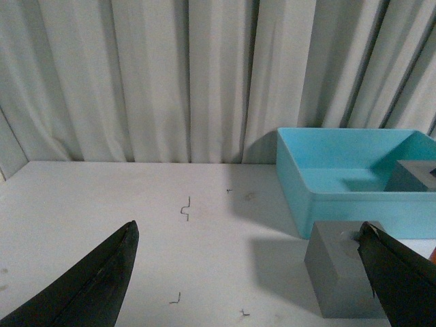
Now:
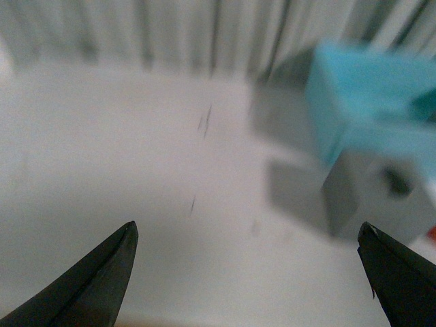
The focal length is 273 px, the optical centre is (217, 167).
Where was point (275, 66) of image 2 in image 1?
[245, 152]
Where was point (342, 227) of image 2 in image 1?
[329, 299]
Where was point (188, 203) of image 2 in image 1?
[174, 295]
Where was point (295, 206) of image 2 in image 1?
[282, 283]
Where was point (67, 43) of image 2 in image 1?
[54, 151]
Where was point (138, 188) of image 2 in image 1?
hidden
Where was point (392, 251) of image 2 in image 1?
on the gripper
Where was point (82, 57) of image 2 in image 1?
[68, 162]
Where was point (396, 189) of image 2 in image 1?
hidden
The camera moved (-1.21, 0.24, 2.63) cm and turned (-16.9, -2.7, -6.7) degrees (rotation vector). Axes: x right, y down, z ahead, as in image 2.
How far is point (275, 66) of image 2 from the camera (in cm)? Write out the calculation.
Same point in image 1: (245, 152)
Lens distortion: small
Corrected for the turn = (245, 152) rotated by (16.9, 2.7, 6.7) degrees = (267, 72)
Shift in x = 267 - 275 = -8 px, too small to triangulate
Estimated depth: about 56.5 cm
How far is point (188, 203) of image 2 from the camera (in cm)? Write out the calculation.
Same point in image 1: (174, 295)
Lens distortion: small
Corrected for the turn = (174, 295) rotated by (16.9, 2.7, 6.7) degrees = (181, 202)
Shift in x = 181 - 188 = -7 px, too small to triangulate
Estimated depth: about 36.9 cm
